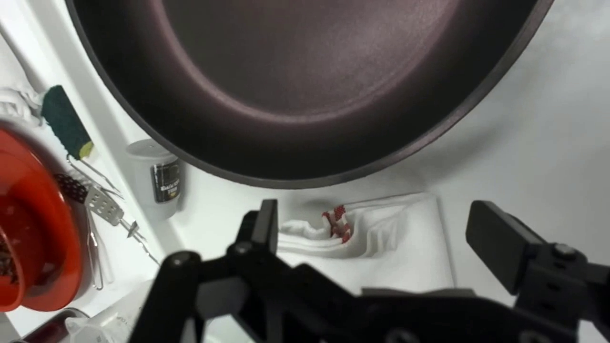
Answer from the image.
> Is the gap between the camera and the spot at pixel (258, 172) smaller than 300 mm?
Yes.
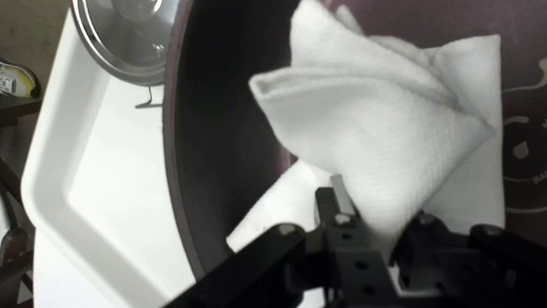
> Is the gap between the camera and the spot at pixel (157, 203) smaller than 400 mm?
Yes.
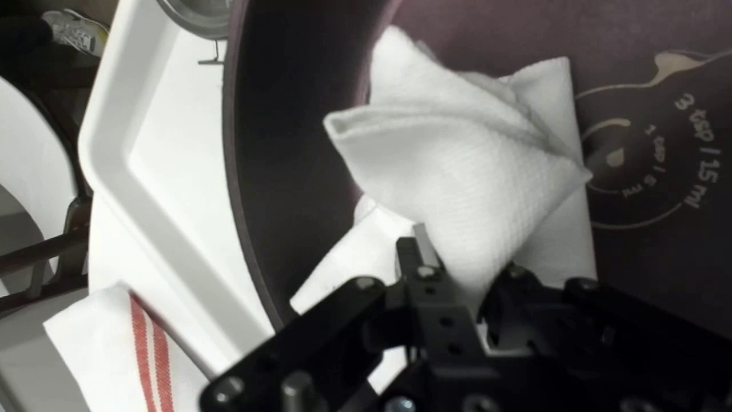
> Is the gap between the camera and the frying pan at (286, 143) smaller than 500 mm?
Yes.
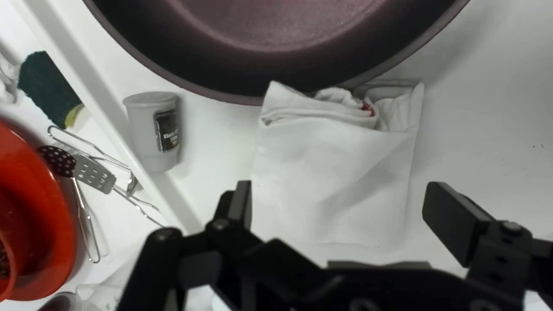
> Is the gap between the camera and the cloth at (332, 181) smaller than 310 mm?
Yes.
